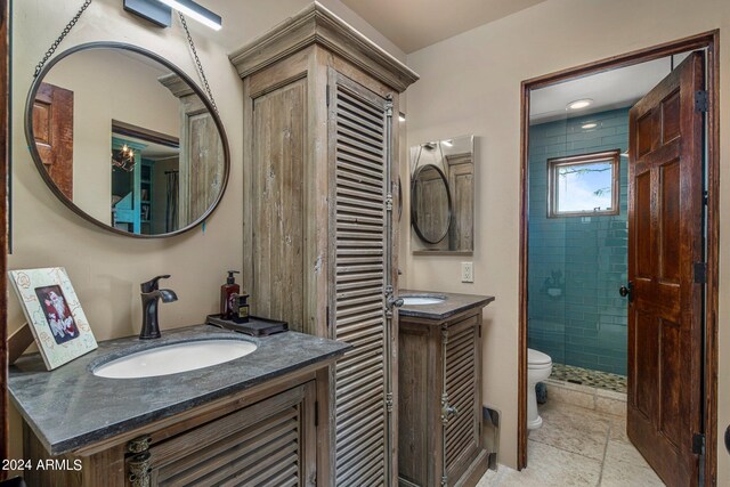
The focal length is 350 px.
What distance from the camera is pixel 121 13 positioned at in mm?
1168

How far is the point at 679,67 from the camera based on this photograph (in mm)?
1801

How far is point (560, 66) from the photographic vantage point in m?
1.99

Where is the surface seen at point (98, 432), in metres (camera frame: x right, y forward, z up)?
(-0.44, 0.58, -0.31)

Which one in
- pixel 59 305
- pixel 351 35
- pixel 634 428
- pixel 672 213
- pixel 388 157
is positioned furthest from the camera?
pixel 634 428

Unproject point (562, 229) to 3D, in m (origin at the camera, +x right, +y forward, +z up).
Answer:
(1.86, 3.34, 0.13)

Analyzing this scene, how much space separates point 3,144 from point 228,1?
1.27 meters

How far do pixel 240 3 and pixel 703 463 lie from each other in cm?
294

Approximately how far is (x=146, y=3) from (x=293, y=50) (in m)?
0.50

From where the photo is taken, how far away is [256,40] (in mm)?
1350

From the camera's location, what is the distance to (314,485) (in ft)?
3.53

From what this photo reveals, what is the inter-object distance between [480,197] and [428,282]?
0.66 meters

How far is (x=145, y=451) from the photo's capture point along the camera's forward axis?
70 cm

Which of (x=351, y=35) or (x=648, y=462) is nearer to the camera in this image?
(x=351, y=35)

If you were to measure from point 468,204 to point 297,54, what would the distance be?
1.40 metres

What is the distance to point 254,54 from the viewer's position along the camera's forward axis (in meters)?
1.40

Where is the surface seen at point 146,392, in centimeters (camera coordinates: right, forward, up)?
(-45, 73, -31)

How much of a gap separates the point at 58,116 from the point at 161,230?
43 cm

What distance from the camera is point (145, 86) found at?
123 centimetres

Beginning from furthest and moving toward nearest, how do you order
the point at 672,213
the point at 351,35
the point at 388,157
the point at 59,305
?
the point at 672,213 → the point at 388,157 → the point at 351,35 → the point at 59,305

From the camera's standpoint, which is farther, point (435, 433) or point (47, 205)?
point (435, 433)

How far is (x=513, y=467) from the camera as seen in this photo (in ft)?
6.79
